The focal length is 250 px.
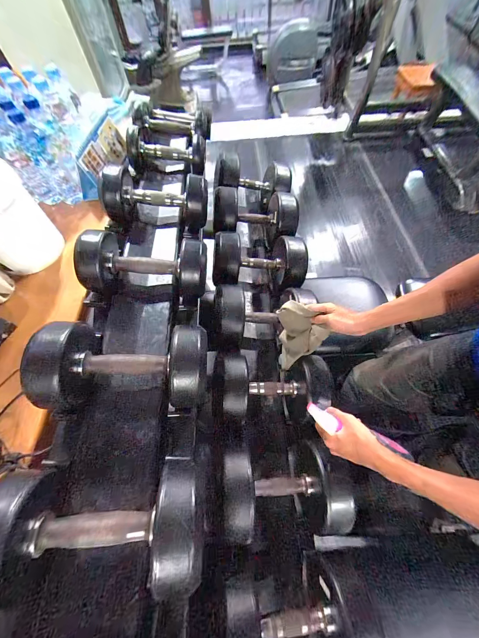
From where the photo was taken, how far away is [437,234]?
2.155 m

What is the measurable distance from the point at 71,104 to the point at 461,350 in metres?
1.200

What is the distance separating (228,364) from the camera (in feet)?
1.952

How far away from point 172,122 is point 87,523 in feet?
3.244

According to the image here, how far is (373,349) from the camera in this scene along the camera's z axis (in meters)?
0.889

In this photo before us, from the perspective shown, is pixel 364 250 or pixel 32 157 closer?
pixel 32 157

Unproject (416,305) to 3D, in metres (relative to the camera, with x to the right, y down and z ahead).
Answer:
(0.328, -0.025, 0.472)

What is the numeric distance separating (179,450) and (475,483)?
42.3 cm

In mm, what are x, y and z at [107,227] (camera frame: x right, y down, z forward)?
(-314, -219, 606)

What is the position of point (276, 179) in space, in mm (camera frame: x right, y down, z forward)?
(155, -585, 1065)

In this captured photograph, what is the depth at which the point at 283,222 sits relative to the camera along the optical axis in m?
0.934

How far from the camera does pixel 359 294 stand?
1074mm

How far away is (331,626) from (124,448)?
1.634 feet

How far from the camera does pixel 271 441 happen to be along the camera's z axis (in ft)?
2.165

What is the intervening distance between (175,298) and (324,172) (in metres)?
2.562

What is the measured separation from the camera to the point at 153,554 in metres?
0.269

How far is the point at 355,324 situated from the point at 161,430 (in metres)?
0.418

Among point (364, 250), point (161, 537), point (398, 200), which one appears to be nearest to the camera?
point (161, 537)

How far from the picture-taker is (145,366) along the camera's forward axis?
408 millimetres

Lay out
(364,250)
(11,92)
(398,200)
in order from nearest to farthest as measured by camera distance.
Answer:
(11,92)
(364,250)
(398,200)

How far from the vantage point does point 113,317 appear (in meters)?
0.499

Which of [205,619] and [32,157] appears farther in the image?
[32,157]

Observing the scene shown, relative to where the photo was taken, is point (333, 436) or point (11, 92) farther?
point (11, 92)
